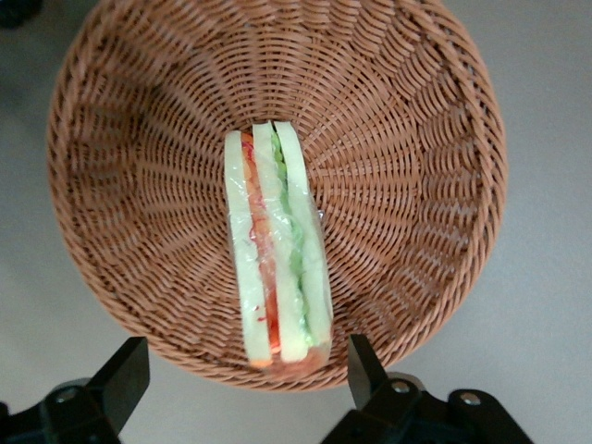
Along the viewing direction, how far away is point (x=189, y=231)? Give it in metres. 0.279 m
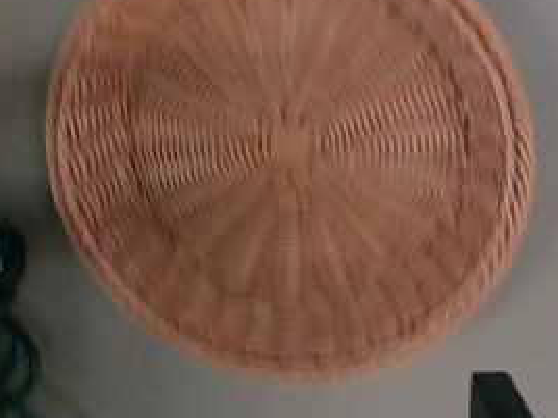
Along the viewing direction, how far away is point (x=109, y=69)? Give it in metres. 0.500 m
